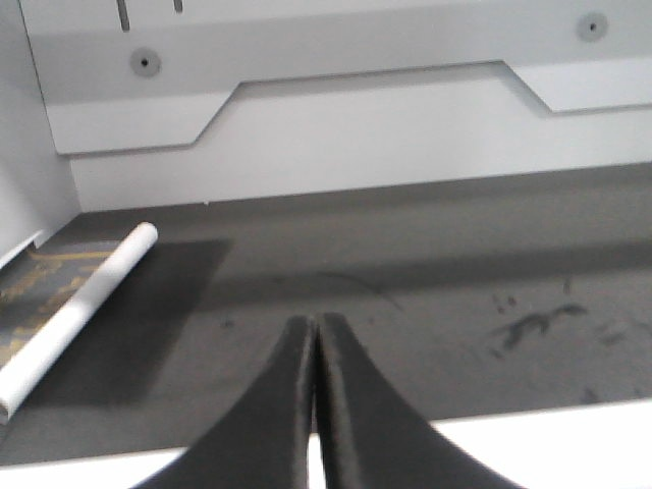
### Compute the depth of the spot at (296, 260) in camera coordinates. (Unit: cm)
71.5 centimeters

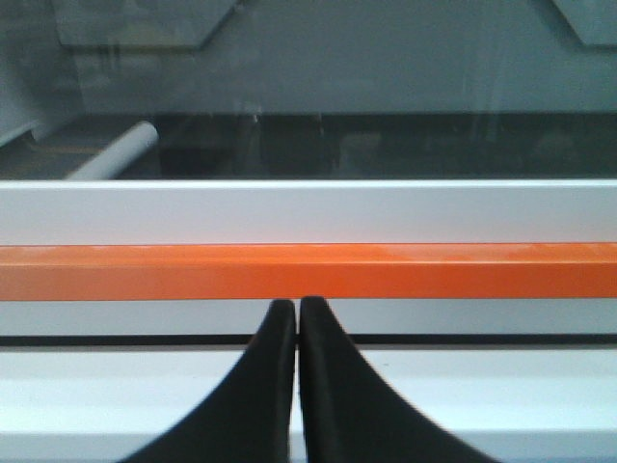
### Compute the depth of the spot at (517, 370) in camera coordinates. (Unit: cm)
27.6 centimeters

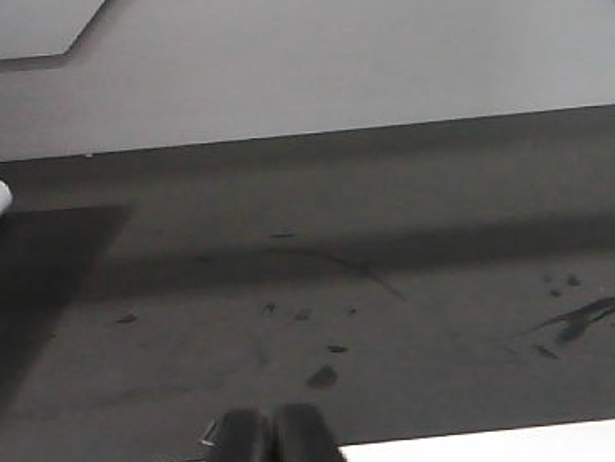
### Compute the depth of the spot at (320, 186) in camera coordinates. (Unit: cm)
85.2 centimeters

